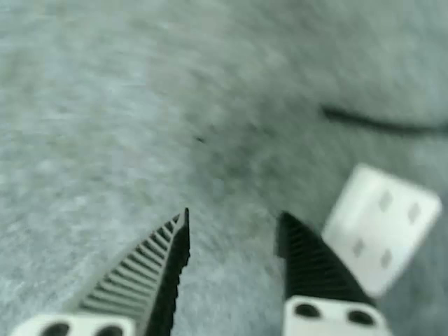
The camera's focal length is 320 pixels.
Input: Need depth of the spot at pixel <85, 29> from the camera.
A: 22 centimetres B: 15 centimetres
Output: B
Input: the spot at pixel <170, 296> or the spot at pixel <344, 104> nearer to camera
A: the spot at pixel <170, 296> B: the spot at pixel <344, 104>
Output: A
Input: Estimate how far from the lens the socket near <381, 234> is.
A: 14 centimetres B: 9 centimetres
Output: A
